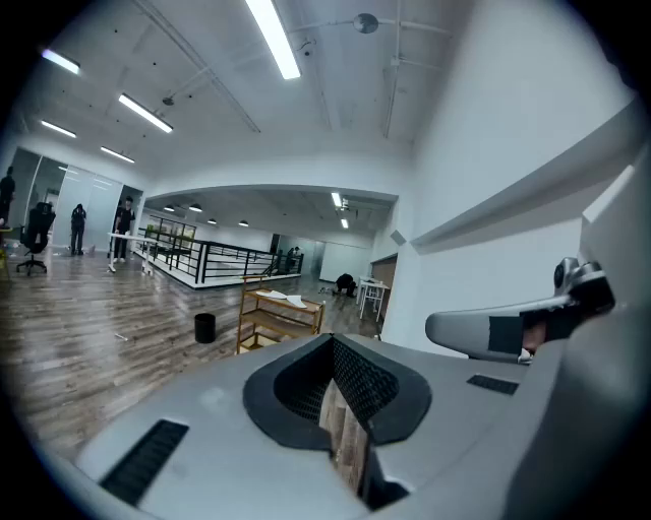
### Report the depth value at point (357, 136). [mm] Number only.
2049

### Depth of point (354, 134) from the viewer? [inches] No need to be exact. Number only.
81

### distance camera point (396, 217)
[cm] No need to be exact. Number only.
195

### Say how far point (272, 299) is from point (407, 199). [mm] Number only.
1951

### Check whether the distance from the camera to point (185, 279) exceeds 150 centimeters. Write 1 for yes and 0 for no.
1

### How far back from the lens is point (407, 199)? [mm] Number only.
1810

